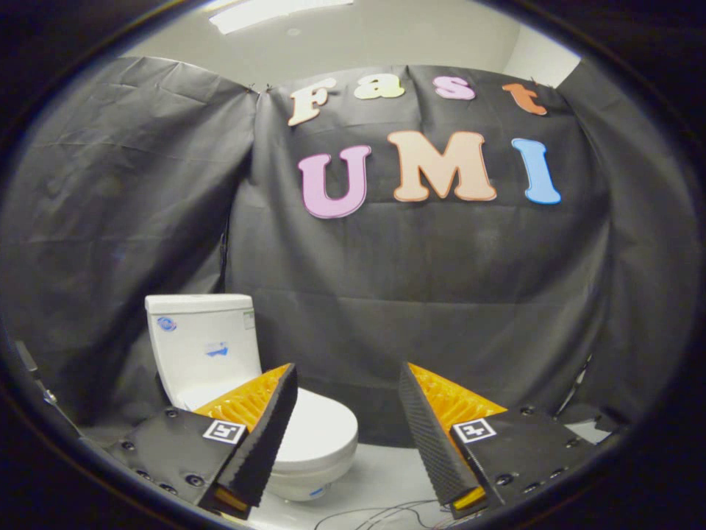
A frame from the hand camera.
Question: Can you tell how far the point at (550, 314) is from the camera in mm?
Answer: 579 mm

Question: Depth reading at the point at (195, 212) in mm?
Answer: 773 mm

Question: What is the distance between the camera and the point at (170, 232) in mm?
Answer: 692 mm

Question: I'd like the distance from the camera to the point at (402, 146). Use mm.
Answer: 733 mm

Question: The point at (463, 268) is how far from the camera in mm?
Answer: 686 mm

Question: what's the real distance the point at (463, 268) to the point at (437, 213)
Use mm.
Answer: 213 mm

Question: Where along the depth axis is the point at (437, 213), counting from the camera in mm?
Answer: 713 mm

